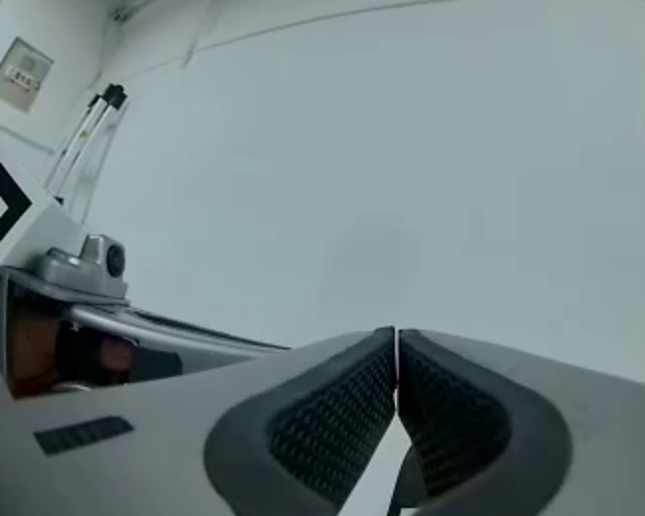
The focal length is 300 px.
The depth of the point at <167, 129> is 147.2 centimeters.
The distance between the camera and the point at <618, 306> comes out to 52.1 centimeters.
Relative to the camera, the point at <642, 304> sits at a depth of 48.7 centimeters.
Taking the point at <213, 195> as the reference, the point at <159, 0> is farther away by 96.4 centimeters.
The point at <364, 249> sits 85.7 centimeters from the camera.
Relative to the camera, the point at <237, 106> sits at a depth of 123.0 centimeters.
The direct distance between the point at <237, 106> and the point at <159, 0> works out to 233.3 centimeters.
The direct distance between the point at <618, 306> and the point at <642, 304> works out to 6.5 centimeters.
